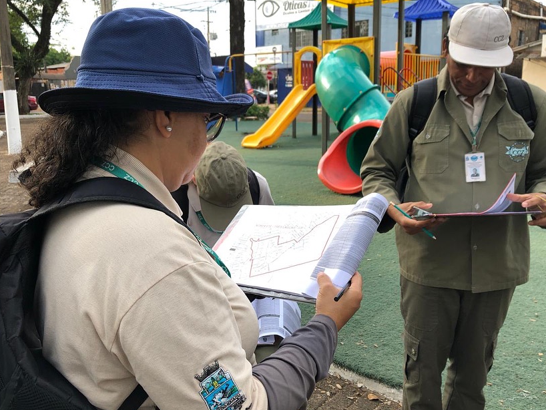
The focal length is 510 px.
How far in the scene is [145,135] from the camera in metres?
1.10

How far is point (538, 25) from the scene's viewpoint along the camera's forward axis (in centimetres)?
3306

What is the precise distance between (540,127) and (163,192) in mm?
1826

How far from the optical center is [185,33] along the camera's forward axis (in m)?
1.10

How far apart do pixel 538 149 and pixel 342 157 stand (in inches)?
226

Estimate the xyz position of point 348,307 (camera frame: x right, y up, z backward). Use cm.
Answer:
(19, -26, -128)

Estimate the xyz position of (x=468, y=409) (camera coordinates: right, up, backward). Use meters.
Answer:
(0.89, -0.94, -2.35)

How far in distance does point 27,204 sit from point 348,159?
22.6ft

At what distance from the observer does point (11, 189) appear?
8.37 metres

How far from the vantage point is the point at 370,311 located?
3793 millimetres

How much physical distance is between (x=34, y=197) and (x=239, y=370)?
586mm

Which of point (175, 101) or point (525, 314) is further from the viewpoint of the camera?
point (525, 314)

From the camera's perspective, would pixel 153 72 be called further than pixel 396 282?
No

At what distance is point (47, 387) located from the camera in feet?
2.99

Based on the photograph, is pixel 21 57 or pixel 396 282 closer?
pixel 396 282

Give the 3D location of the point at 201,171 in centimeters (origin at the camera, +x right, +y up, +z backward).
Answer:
(-33, 16, -237)

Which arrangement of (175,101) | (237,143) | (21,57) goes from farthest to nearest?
1. (21,57)
2. (237,143)
3. (175,101)

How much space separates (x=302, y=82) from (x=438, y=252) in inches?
479

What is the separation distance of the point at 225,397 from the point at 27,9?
91.1ft

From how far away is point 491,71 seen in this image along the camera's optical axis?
2.14m

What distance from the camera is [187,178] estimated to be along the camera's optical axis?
1.26 meters

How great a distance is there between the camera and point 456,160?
2.21 m

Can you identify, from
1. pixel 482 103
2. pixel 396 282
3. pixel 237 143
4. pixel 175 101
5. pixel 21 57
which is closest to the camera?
pixel 175 101
